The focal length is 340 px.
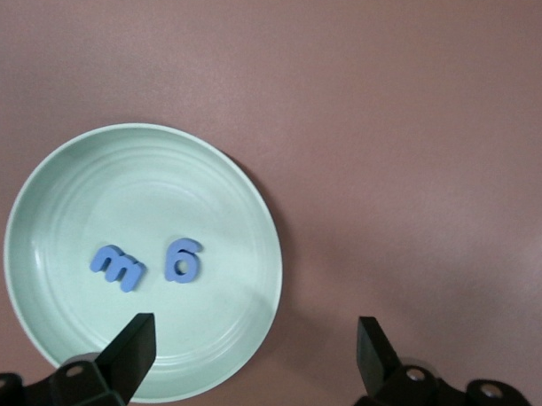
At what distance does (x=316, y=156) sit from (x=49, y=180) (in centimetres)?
19.4

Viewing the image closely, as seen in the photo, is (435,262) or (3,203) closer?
(435,262)

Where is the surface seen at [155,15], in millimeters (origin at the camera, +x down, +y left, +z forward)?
(-138, 85, 252)

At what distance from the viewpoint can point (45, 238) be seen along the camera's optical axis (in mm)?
263

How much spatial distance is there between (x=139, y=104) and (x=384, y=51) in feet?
0.601

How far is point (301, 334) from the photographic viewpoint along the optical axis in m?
0.264

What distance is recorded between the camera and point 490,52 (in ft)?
0.775

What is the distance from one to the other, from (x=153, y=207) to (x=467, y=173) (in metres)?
0.232

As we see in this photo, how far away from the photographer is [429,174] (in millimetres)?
246

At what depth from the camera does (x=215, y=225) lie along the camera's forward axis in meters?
0.257

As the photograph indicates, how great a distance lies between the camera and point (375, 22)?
24.1 centimetres

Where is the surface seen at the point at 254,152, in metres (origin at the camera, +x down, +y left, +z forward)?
(-0.038, 0.012, 0.255)

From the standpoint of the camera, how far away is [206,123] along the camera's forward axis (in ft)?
0.840

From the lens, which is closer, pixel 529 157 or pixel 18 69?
pixel 529 157

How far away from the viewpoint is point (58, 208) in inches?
10.27

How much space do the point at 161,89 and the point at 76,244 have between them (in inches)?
5.35

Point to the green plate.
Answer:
(214,182)
